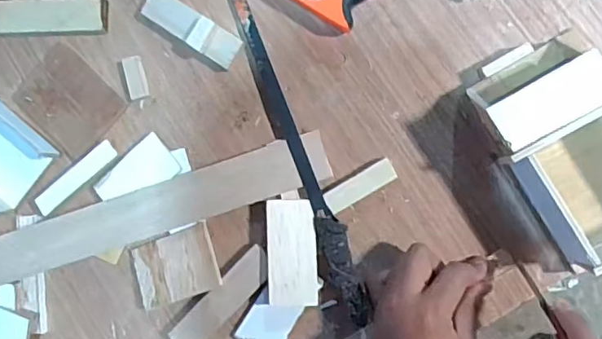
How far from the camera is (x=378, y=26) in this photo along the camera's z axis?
18.54 inches

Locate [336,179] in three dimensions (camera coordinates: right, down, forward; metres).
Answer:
(0.030, 0.009, 0.469)

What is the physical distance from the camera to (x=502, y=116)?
15.75 inches

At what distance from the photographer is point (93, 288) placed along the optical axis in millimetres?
502

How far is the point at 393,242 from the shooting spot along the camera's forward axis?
467 millimetres

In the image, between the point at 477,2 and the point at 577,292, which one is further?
the point at 577,292

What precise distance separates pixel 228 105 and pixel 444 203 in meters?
0.204

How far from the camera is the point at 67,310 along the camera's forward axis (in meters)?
0.508

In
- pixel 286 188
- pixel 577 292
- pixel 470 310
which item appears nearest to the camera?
pixel 470 310

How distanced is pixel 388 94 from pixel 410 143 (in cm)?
4.5

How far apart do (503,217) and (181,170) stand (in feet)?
0.906

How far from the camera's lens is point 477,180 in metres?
0.459

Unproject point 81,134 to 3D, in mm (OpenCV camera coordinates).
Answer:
(-201, -32, 497)

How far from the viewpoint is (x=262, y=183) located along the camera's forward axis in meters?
0.476

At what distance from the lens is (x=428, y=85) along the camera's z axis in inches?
18.26

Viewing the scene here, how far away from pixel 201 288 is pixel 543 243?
0.938 feet

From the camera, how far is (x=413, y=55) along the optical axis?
1.528 feet

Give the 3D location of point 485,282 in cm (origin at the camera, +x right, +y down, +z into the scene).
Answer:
(14.7, 9.0, 44.3)

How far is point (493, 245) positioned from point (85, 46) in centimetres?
40.1

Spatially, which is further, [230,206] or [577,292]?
[577,292]

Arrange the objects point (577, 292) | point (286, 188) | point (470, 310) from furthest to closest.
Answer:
point (577, 292) > point (286, 188) > point (470, 310)

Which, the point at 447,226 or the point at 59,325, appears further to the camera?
the point at 59,325

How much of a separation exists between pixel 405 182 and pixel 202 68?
20.4cm
